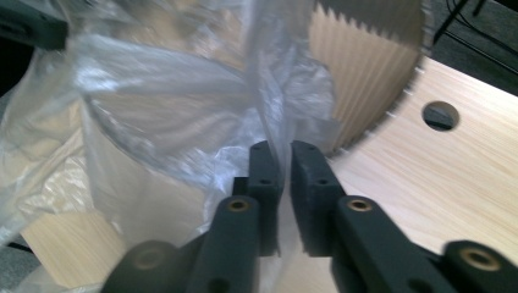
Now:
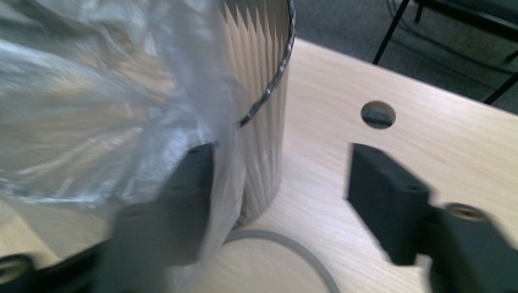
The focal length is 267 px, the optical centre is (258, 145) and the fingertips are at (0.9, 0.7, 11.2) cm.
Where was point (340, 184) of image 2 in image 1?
[392, 182]
